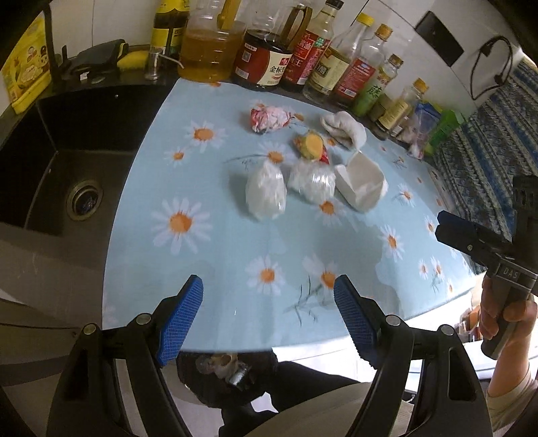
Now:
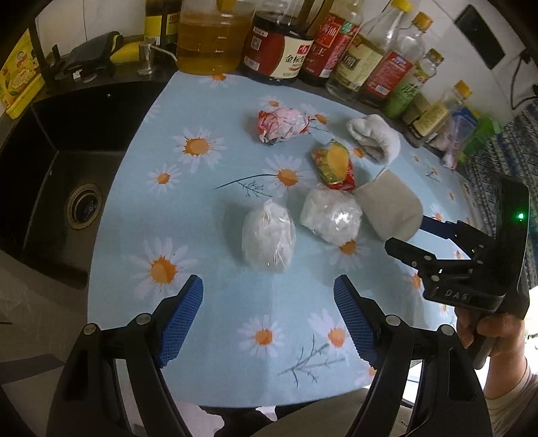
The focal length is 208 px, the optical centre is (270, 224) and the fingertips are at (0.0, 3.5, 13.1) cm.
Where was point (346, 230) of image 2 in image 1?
[324, 189]
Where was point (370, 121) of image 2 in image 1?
[338, 116]
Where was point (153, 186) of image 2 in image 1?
[169, 161]
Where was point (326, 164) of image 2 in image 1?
[305, 147]
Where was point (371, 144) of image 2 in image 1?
[341, 134]
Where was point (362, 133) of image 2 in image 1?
[333, 125]
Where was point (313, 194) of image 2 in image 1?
[297, 164]
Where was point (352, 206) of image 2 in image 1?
[327, 171]
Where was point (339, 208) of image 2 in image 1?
[317, 172]
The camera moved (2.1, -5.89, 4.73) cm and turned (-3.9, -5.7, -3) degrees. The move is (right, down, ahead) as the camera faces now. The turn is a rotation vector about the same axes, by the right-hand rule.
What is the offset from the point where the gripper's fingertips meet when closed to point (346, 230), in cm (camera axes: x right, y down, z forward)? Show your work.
In image 1: (324, 189)
Lens distortion: small
Corrected for the turn = (324, 189) rotated by (3.9, 5.7, 3) degrees = (350, 176)
Parallax in y = 176 - 230 = -54 px
Pixels from centre = 176 - 224 = -48 px
Depth = (focal length · move down - pixels from centre · move ahead) / parallax = (208 · (-5.89) - (-48) · 4.73) / (-54) = (-1225.12 - (-227.04)) / (-54) = -998.08 / (-54) = 18.5 cm
Right of the camera ≈ 7.1 cm
Down from the camera ≈ 0.5 cm
Offset = (right, down, depth) - fingertips = (7.1, 0.5, 18.5) - (0.0, 3.5, 13.1) = (7.1, -3.0, 5.4) cm
Is that point where the fingertips would close? no
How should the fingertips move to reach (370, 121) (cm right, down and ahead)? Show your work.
In image 1: (338, 116)
Lens distortion: too large to triangulate
Estimated depth ≈ 23.7 cm
Right of the camera ≈ 13.8 cm
Down from the camera ≈ -14.2 cm
Offset = (right, down, depth) - fingertips = (13.8, -14.2, 23.7) - (0.0, 3.5, 13.1) = (13.8, -17.7, 10.6) cm
Is that point where the fingertips would close? no
